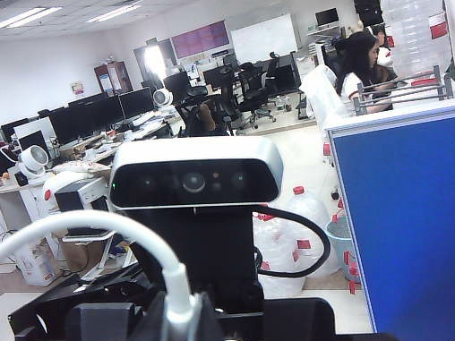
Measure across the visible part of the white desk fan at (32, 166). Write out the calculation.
Real size ≈ 19.2 cm
Opposite edges: (23, 173), (47, 157)
Size in pixels = sqrt((47 - 23)^2 + (173 - 157)^2) = 29 px
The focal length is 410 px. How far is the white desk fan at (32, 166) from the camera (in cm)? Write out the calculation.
Distance = focal length * real size / size in pixels = 410 * 19.2 / 29 = 271.4 cm
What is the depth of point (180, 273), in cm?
9.3
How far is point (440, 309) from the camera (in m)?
0.66
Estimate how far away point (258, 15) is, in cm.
566.4
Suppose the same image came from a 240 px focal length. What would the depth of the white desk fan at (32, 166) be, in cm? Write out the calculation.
Distance = focal length * real size / size in pixels = 240 * 19.2 / 29 = 158.9 cm
